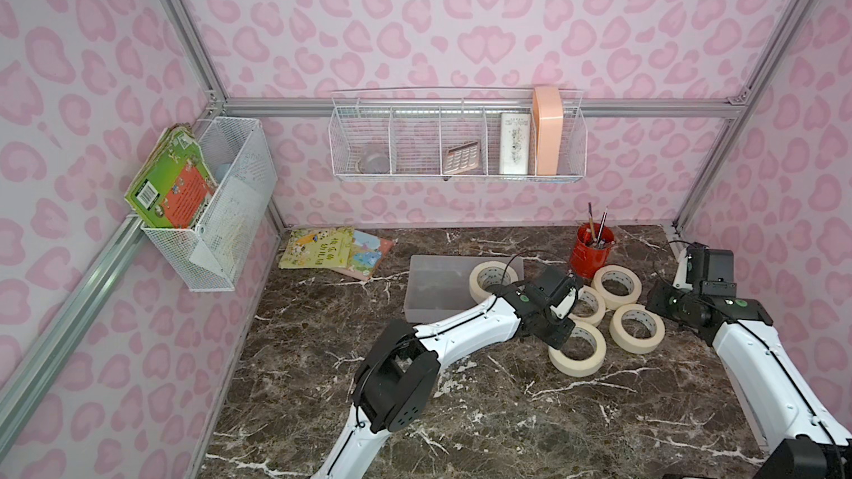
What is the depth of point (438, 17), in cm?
85.0
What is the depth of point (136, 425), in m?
0.738
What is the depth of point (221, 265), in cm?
76.4
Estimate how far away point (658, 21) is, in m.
0.859
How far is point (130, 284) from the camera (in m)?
0.726
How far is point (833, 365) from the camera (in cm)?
78.1
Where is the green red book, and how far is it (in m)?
(171, 186), 0.732 m
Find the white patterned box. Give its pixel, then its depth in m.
(514, 128), 0.939 m
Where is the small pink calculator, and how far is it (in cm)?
(458, 158), 96.8 cm
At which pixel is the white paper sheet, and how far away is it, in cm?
(231, 203), 87.8 cm
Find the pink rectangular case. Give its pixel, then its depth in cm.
(547, 102), 83.1 cm
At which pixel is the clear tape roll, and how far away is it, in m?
(374, 158), 0.951 m
